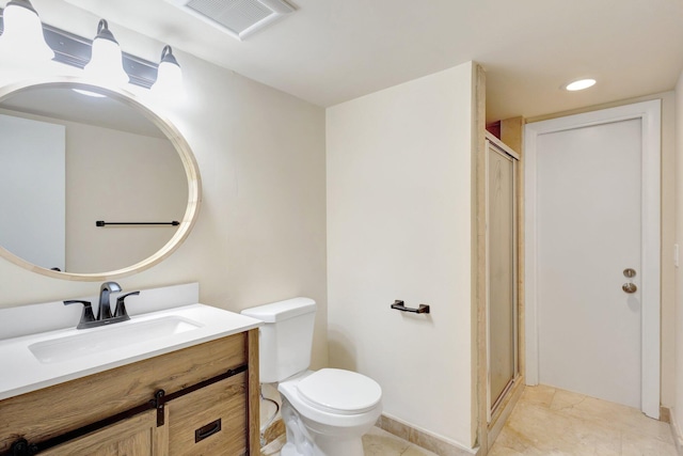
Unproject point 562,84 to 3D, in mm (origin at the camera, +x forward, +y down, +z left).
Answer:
(2037, -865, -1339)

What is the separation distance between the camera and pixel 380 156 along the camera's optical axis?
7.02ft

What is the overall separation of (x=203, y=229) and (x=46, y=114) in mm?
738

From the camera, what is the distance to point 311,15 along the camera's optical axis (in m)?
1.37

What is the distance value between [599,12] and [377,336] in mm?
1946

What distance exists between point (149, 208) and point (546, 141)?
2.79m

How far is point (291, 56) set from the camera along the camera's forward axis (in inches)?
66.4

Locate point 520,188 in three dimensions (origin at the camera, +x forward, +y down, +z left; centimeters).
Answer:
(267, -31, -142)

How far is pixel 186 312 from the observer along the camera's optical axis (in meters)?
1.51

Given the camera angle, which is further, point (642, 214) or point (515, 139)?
point (515, 139)

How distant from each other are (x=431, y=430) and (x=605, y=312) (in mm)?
1586

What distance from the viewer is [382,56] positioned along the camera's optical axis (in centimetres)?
170

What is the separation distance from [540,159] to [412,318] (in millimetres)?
1713

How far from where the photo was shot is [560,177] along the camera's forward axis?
2592 mm

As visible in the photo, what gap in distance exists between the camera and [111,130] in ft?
4.70

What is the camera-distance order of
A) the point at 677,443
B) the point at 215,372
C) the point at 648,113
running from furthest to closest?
the point at 648,113
the point at 677,443
the point at 215,372

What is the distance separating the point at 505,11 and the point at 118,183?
1753 millimetres

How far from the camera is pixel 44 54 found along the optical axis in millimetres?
1195

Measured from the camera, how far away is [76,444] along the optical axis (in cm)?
91

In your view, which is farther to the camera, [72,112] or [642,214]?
[642,214]

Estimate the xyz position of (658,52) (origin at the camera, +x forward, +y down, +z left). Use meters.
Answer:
(1.66, -0.86, -1.57)

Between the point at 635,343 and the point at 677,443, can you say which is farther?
the point at 635,343

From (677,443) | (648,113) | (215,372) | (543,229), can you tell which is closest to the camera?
(215,372)
